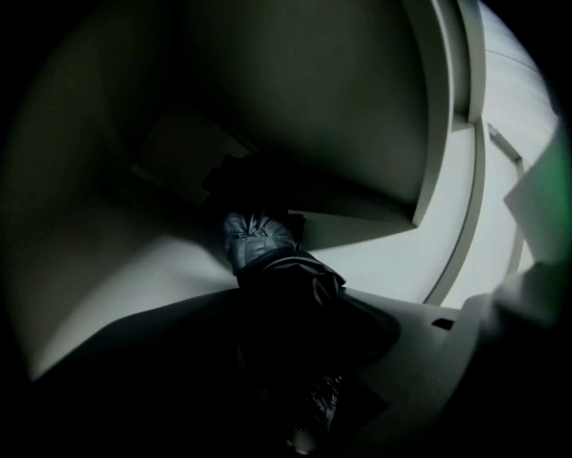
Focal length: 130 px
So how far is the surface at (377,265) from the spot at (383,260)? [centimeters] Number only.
0.9

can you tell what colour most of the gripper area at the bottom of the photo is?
black

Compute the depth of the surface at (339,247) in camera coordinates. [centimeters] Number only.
17.0

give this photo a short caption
dark wrist-camera view into a pale compartment

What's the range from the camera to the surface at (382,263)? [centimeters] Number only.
13.6

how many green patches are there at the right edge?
one

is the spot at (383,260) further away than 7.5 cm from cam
yes

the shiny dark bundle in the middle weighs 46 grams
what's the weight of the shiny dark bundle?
46 grams

